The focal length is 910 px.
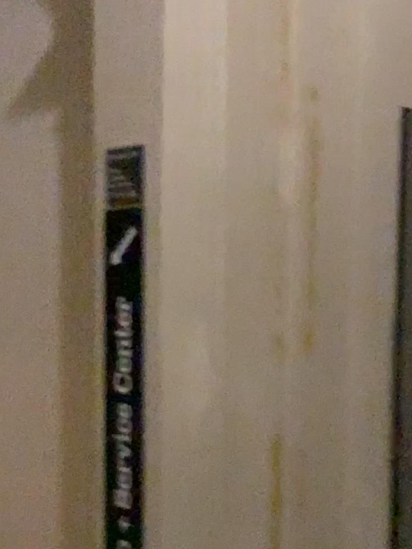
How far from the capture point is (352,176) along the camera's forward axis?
3246 mm

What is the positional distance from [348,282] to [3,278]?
6.24ft

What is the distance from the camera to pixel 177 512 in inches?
128

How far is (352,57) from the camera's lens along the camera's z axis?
3265 mm

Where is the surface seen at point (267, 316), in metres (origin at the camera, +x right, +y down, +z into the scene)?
(0.22, 0.15, 3.23)

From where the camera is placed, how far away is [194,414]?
129 inches

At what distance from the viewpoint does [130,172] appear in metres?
3.25

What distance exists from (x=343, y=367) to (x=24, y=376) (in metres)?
1.73

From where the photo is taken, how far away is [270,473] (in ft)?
10.5

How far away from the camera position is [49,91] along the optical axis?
4.21 metres

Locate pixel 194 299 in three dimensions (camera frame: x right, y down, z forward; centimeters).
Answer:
(-4, 9, 329)

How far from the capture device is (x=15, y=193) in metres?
4.39

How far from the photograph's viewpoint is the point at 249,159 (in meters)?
3.28

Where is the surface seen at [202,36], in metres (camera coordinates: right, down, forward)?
(-0.01, -0.83, 3.30)
